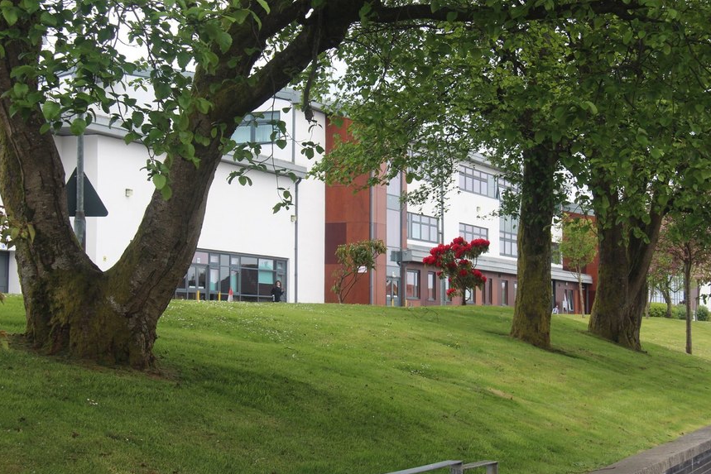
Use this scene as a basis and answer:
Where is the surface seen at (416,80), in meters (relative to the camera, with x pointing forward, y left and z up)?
(12.17, -0.79, 2.01)

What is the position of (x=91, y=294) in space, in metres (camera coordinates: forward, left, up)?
(9.88, 2.73, -0.60)

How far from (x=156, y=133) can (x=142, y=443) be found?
8.31 ft

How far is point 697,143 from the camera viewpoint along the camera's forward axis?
9.46 meters

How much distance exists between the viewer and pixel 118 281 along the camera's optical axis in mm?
9911

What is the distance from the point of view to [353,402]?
1092 centimetres

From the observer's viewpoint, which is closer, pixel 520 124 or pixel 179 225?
pixel 179 225

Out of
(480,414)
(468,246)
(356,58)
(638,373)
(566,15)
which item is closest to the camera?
(566,15)

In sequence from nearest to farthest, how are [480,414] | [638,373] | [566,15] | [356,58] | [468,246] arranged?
[566,15] < [480,414] < [356,58] < [638,373] < [468,246]

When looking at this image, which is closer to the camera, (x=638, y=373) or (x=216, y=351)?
(x=216, y=351)

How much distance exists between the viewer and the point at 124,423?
8027 mm

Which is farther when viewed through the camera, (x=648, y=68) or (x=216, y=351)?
(x=216, y=351)

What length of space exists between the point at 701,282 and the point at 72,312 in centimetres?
3632

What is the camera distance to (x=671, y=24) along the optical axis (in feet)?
30.2

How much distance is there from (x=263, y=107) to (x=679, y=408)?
28266 millimetres

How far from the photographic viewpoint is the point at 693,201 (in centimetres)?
1349

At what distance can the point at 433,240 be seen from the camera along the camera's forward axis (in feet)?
188

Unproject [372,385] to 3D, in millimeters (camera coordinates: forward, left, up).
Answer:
(12364, -217, -1947)

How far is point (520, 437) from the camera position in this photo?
36.8ft

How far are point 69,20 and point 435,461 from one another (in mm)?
5070

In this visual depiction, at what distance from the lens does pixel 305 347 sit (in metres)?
15.3

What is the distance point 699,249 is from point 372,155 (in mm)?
18669

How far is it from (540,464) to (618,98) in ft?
13.0
